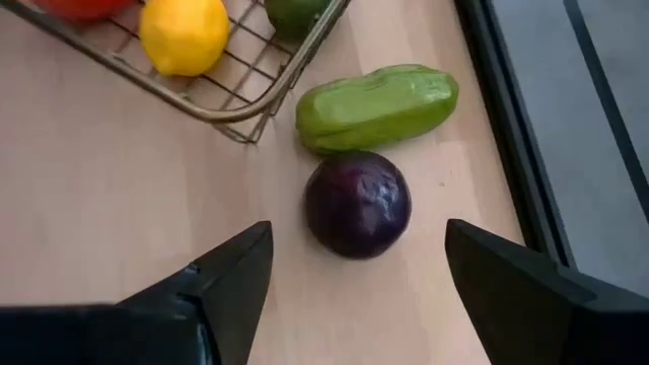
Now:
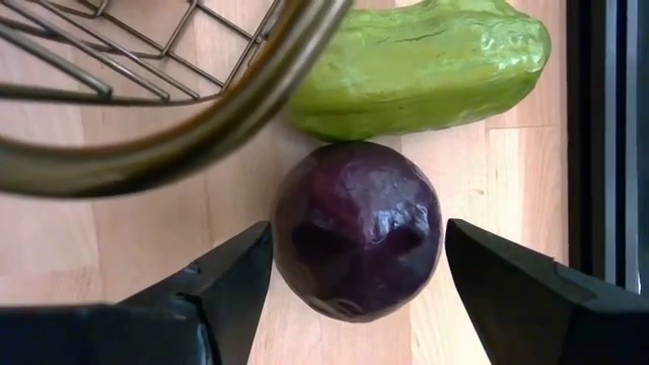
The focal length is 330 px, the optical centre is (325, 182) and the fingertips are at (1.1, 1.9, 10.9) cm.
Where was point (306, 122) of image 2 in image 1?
[317, 141]
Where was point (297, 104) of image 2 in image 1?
[311, 130]
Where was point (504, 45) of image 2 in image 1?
[425, 86]
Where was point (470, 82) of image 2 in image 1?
[410, 108]
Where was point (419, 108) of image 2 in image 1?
[383, 126]
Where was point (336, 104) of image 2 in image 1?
[332, 128]
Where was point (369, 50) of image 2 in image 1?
[348, 97]
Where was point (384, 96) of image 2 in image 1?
[360, 119]
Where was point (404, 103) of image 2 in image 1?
[373, 123]
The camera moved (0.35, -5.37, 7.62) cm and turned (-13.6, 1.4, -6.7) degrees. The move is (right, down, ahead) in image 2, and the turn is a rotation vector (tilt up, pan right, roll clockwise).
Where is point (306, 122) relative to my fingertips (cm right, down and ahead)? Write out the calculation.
Match in image 1: (317, 141)
Lens distortion: small
Without the rotation = (317, 141) rotated by (13.6, -1.4, 6.7) degrees = (318, 56)
Parallax in y = 56 - 122 = -66 px
Pixels from centre = 56 - 182 = -126 px
Depth = (focal length * move down - pixels from centre * move ahead) / parallax = (330 * (-5.37) - (-126) * 7.62) / (-66) = (-1772.1 - (-960.12)) / (-66) = -811.98 / (-66) = 12.3 cm
Right of the camera = (x - centre x) * depth / focal length = (306 - 325) * 12.3 / 330 = -0.7 cm
Down from the camera = (y - centre y) * depth / focal length = (122 - 182) * 12.3 / 330 = -2.2 cm
Offset = (right, down, depth) - fingertips = (-0.7, -2.2, 12.3) - (1.1, 1.9, 10.9) = (-1.8, -4.1, 1.4) cm
Between the fingers? no
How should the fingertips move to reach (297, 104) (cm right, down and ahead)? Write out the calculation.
Match in image 1: (311, 130)
Lens distortion: small
Without the rotation = (311, 130) rotated by (13.6, -1.4, 6.7) degrees = (313, 43)
Parallax in y = 43 - 104 = -61 px
Pixels from centre = 43 - 182 = -139 px
Depth = (focal length * move down - pixels from centre * move ahead) / parallax = (330 * (-5.37) - (-139) * 7.62) / (-61) = (-1772.1 - (-1059.18)) / (-61) = -712.92 / (-61) = 11.7 cm
Right of the camera = (x - centre x) * depth / focal length = (297 - 325) * 11.7 / 330 = -1.0 cm
Down from the camera = (y - centre y) * depth / focal length = (104 - 182) * 11.7 / 330 = -2.8 cm
Offset = (right, down, depth) - fingertips = (-1.0, -2.8, 11.7) - (1.1, 1.9, 10.9) = (-2.1, -4.7, 0.8) cm
Between the fingers? no
